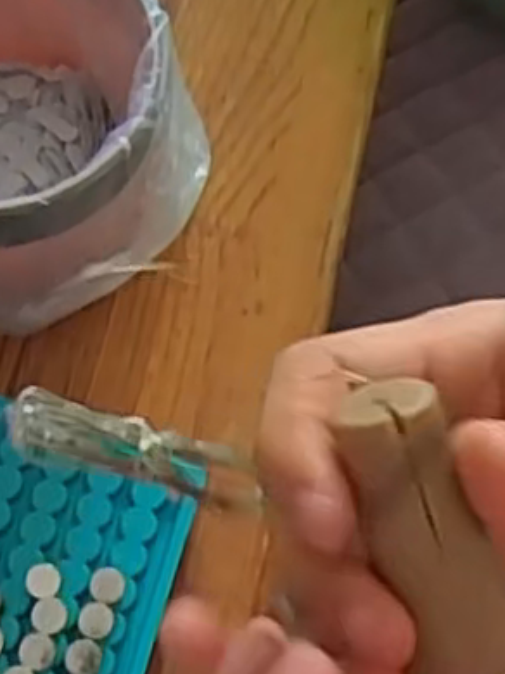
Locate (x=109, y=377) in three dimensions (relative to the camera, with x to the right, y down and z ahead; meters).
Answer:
(-0.051, 0.015, 0.401)

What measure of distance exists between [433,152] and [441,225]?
4.3 centimetres

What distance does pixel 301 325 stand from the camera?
0.419 m

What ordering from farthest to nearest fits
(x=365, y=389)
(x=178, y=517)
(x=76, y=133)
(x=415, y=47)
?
(x=415, y=47)
(x=76, y=133)
(x=178, y=517)
(x=365, y=389)

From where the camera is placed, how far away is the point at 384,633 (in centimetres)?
18.1

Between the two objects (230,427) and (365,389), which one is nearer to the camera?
(365,389)

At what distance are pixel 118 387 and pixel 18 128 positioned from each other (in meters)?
0.107

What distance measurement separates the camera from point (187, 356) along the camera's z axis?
40.7 cm

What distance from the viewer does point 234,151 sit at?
0.440 meters

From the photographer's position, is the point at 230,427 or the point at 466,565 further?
the point at 230,427

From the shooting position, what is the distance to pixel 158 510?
0.371 metres

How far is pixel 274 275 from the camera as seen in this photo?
42.3cm

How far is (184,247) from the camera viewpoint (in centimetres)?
42.2

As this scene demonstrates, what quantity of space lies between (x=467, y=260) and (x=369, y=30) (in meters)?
0.124

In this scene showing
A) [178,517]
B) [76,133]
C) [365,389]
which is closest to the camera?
[365,389]

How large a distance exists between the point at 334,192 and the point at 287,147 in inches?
1.01

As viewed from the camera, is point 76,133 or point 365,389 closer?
point 365,389

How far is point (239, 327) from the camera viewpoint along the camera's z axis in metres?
0.416

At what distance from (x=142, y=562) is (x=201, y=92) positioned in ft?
0.634

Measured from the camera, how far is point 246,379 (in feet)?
1.339

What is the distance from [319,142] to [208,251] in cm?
6.7

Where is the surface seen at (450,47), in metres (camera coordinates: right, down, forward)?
(0.101, -0.149, 0.588)

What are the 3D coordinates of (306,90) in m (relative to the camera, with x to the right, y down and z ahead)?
(0.021, -0.099, 0.452)
